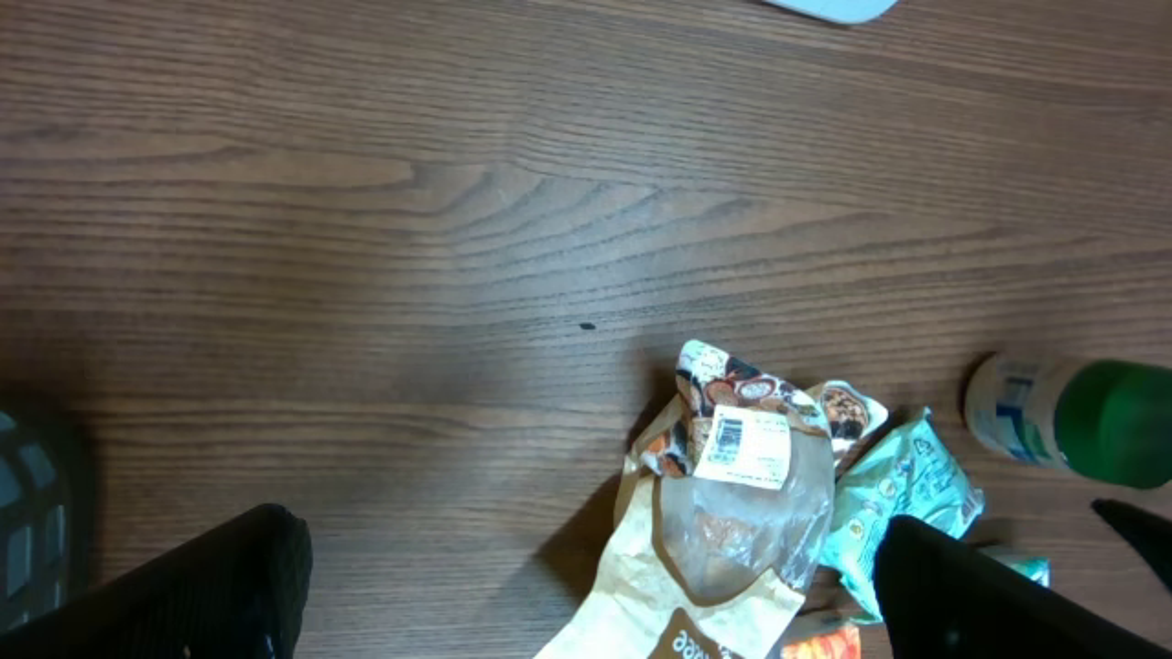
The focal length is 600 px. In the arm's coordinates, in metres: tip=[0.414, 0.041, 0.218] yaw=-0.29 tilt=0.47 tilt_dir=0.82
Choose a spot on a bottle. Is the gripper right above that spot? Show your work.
Bottle: at (1068, 412)
Where the gripper would land: (490, 378)
Offset right in the image ≈ 0.299 m
Offset up in the image ≈ -0.014 m
Image right, in the arm's axes = (cos(yaw), sin(yaw)) = (cos(-0.29), sin(-0.29)) = (0.958, -0.286)
Image up, in the arm's axes = (-sin(yaw), cos(yaw)) = (0.286, 0.958)
Move = offset right × image right + offset up × image up = 0.299 × (0.958, -0.286) + (-0.014) × (0.286, 0.958) = (0.282, -0.099) m
Goal = tip + move = (0.414, 0.041) + (0.282, -0.099) = (0.696, -0.058) m
Length of the move = √(0.282² + (-0.099)²) = 0.299 m
Lined up (within 0.02 m)? 0.299 ≥ 0.02, so no
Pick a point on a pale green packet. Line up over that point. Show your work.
Pale green packet: at (905, 478)
Where the gripper would land: (490, 378)
Offset right in the image ≈ 0.240 m
Offset up in the image ≈ -0.060 m
Image right, in the arm's axes = (cos(yaw), sin(yaw)) = (cos(-0.29), sin(-0.29)) = (0.958, -0.286)
Image up, in the arm's axes = (-sin(yaw), cos(yaw)) = (0.286, 0.958)
Move = offset right × image right + offset up × image up = 0.240 × (0.958, -0.286) + (-0.060) × (0.286, 0.958) = (0.213, -0.126) m
Goal = tip + move = (0.414, 0.041) + (0.213, -0.126) = (0.627, -0.085) m
Length of the move = √(0.213² + (-0.126)²) = 0.247 m
Lined up to begin with (within 0.02 m)? 0.247 ≥ 0.02, so no
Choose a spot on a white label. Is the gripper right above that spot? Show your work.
White label: at (746, 447)
Where the gripper would land: (490, 378)
Offset right in the image ≈ 0.120 m
Offset up in the image ≈ -0.029 m
Image right, in the arm's axes = (cos(yaw), sin(yaw)) = (cos(-0.29), sin(-0.29)) = (0.958, -0.286)
Image up, in the arm's axes = (-sin(yaw), cos(yaw)) = (0.286, 0.958)
Move = offset right × image right + offset up × image up = 0.120 × (0.958, -0.286) + (-0.029) × (0.286, 0.958) = (0.107, -0.062) m
Goal = tip + move = (0.414, 0.041) + (0.107, -0.062) = (0.521, -0.021) m
Length of the move = √(0.107² + (-0.062)²) = 0.124 m
Lined up (within 0.02 m)? 0.124 ≥ 0.02, so no
